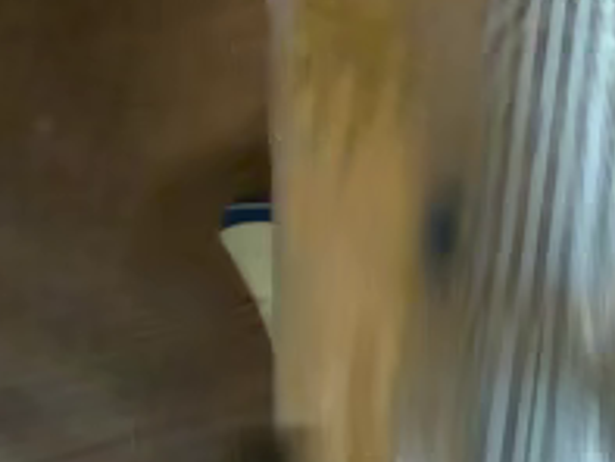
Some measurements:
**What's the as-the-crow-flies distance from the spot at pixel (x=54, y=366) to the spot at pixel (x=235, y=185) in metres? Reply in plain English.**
Approximately 0.06 metres.

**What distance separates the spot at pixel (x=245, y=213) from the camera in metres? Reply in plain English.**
Estimated at 0.24 metres.

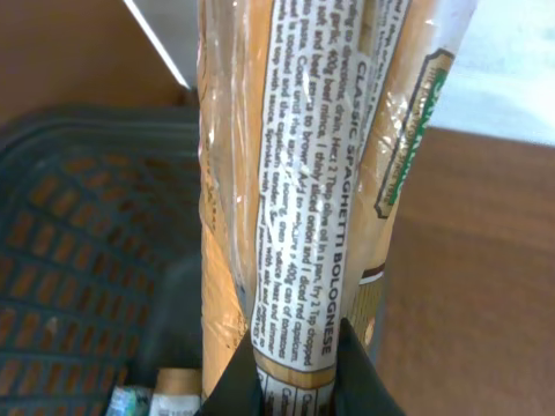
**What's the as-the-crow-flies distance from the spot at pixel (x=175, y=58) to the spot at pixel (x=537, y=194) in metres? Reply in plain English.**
Approximately 0.57 metres.

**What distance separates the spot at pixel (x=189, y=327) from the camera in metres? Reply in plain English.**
Estimated at 0.47 metres.

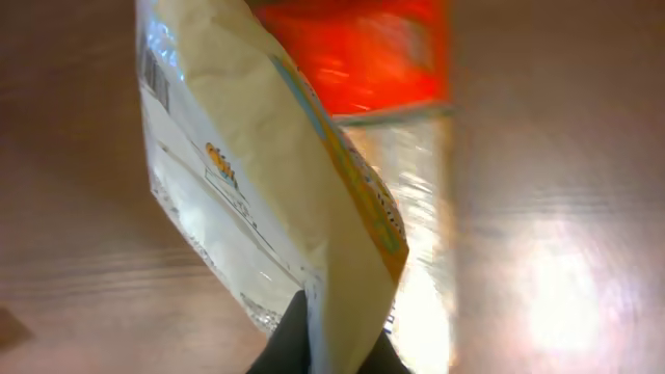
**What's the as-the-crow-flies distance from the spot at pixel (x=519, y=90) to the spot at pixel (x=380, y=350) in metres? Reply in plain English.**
Approximately 0.17 metres.

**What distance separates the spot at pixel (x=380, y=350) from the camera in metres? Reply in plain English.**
Estimated at 0.06 metres.

